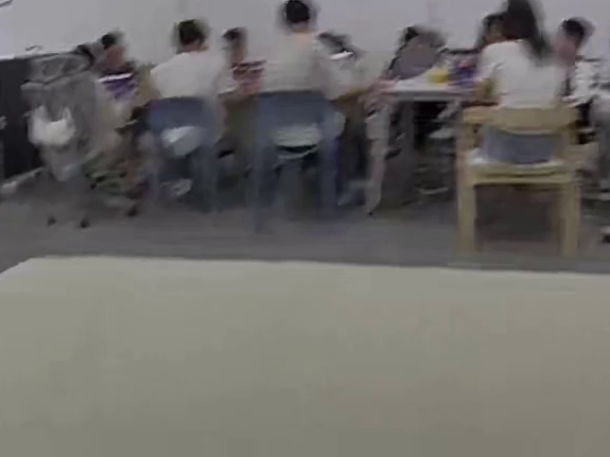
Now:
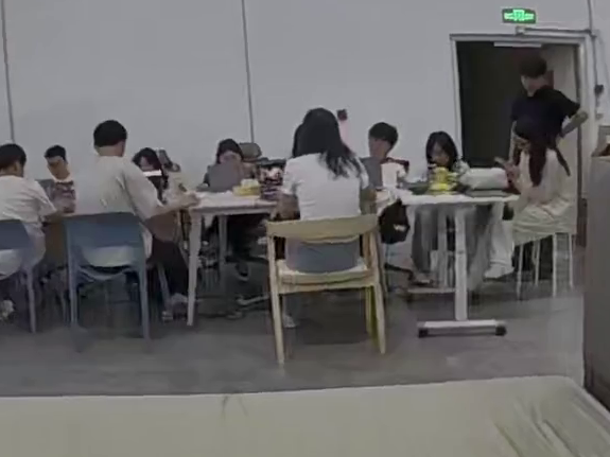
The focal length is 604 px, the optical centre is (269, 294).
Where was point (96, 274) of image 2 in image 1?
[279, 153]
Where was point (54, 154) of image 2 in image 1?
[232, 36]
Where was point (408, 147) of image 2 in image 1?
[600, 46]
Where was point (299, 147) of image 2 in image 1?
[495, 34]
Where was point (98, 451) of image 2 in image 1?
[321, 314]
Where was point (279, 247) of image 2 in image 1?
[474, 135]
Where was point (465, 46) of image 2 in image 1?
out of view
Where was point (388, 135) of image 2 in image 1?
[578, 32]
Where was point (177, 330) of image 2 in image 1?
[356, 217]
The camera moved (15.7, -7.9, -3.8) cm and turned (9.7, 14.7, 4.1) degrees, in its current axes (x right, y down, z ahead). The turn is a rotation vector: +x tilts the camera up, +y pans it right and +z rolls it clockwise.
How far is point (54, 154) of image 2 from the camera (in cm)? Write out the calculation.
In image 1: (232, 36)
Lens distortion: too large to triangulate
Depth by eye ≈ 512.8 cm
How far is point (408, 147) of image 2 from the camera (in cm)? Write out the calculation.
In image 1: (600, 46)
Lens distortion: too large to triangulate
Depth by eye ≈ 578.4 cm
